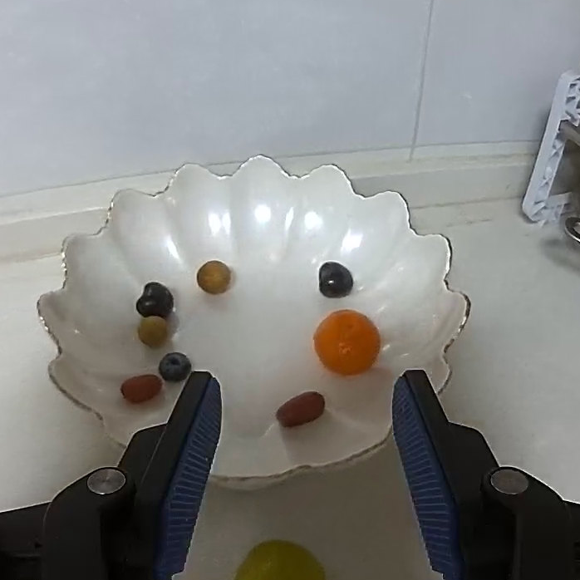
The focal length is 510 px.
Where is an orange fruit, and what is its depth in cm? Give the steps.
Location: (347, 341)
Edge pixels: (313, 342), (380, 342)
Apparent size = 380 - 313 = 67 px
Actual size ≈ 4.5 cm
Depth = focal length * actual size / apparent size = 510 * 4.5 / 67 = 34.3 cm
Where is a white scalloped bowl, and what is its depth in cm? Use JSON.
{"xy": [273, 224], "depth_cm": 43.8}
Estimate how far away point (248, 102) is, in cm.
41.8
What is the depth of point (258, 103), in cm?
42.1
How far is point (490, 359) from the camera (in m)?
0.371
